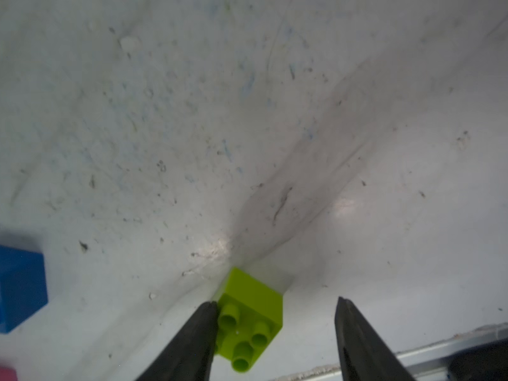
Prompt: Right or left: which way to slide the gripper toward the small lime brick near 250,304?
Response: left

